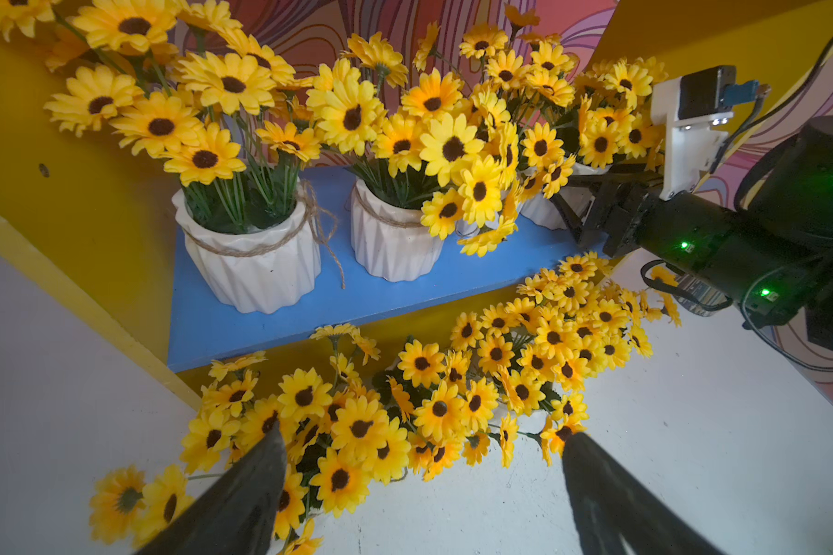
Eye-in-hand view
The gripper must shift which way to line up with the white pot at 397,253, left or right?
Left.
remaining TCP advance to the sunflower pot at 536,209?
30.7 cm.
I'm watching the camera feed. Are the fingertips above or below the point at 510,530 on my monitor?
Above.
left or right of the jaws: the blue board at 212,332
Left.
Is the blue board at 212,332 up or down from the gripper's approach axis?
Down.
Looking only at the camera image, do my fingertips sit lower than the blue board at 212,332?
Yes.
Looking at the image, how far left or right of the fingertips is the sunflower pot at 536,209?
13.9 cm right.
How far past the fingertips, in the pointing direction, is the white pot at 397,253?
18.0 cm.
